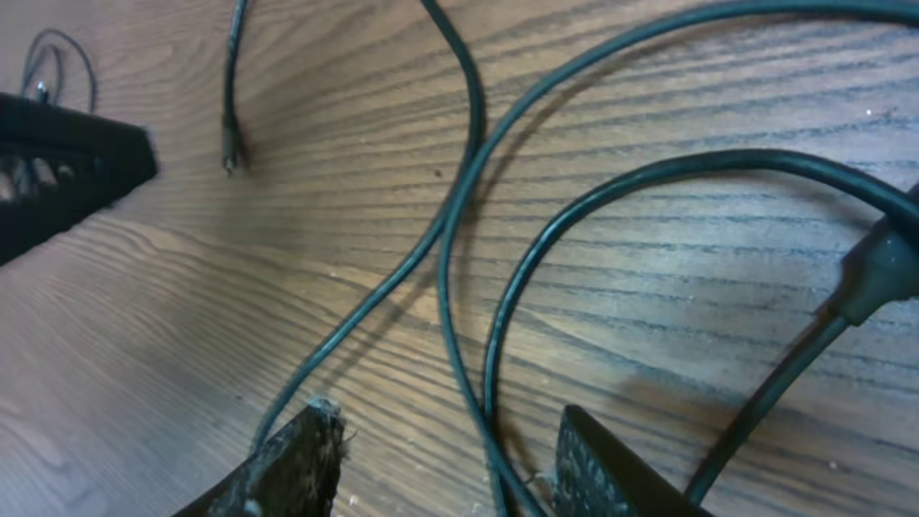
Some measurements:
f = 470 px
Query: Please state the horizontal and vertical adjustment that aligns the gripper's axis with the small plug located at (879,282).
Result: right 8.8 centimeters, then up 2.7 centimeters
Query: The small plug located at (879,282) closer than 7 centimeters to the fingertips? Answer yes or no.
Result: no
